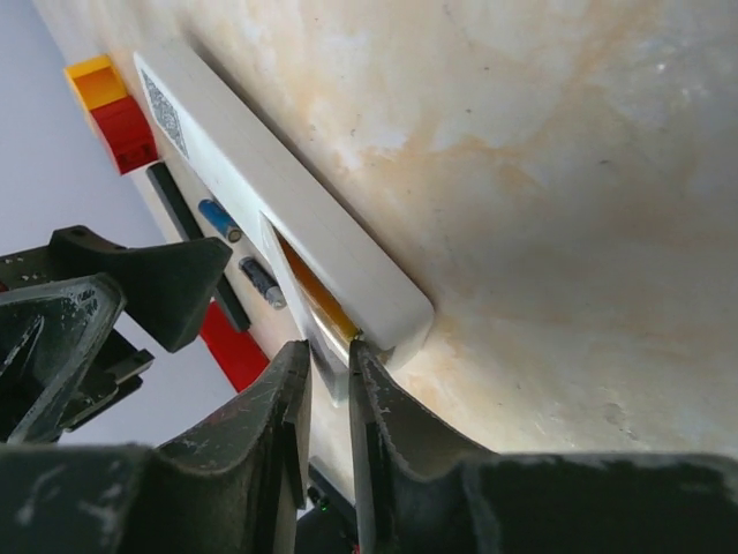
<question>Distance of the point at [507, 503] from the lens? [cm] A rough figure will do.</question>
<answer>Roughly 3 cm from the viewpoint.</answer>
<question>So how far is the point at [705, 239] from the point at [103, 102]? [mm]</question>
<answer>That's roughly 391 mm.</answer>
